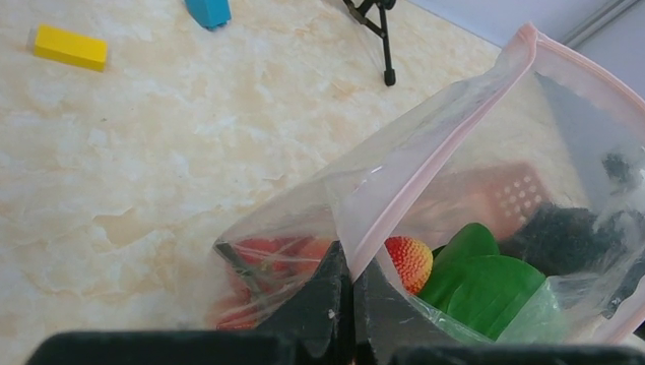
the surface at [206, 194] distance to camera = 0.394 metres
d(the surface at [297, 162], the surface at [206, 194]) = 0.108 metres
straight-line distance the surface at [590, 82] to the surface at [430, 63] = 0.549 metres
the surface at [590, 82] z-depth = 0.178 metres
the surface at [297, 162] z-depth = 0.465 metres
closer one (the surface at [568, 77], the surface at [430, 63]) = The surface at [568, 77]
